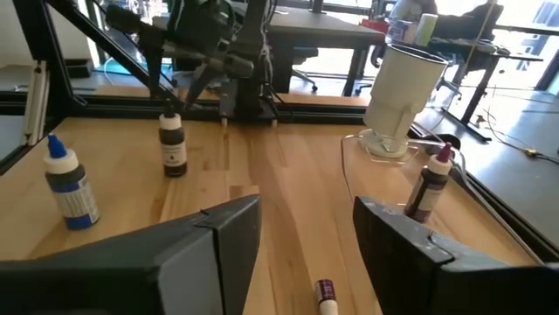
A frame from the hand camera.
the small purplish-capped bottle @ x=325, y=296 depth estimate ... 0.281m.
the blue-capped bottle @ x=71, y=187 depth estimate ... 0.302m.
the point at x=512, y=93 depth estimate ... 4.078m.
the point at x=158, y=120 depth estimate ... 0.584m.
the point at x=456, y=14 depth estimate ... 2.461m.
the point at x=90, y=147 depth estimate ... 0.476m.
